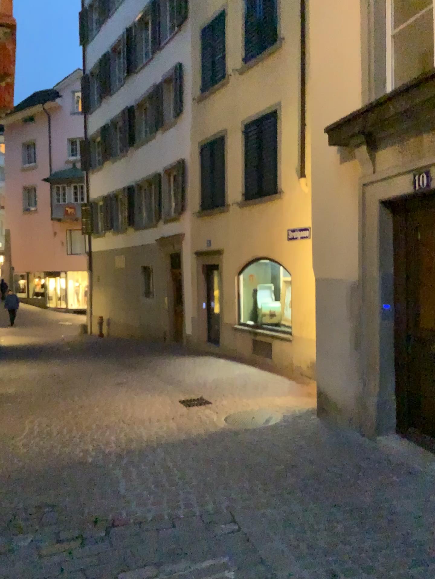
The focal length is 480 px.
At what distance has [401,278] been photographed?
4.65 metres

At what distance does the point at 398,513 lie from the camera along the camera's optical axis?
3.13 meters

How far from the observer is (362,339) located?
490cm

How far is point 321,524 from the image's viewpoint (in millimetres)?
3027

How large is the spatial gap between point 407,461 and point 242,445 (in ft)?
4.83

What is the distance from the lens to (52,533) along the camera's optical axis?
3045 mm

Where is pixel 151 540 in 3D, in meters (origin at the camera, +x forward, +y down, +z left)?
(2.91, 1.55, 0.39)

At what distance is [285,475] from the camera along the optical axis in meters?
3.87

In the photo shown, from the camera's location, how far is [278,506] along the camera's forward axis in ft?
10.9

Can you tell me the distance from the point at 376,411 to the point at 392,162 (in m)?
2.42

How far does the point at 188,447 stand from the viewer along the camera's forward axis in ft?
15.1

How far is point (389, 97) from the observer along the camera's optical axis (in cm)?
404

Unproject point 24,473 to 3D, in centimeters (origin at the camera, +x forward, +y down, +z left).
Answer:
(409, 161, 162)

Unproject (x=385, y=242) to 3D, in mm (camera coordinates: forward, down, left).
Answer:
(4676, -399, -1632)
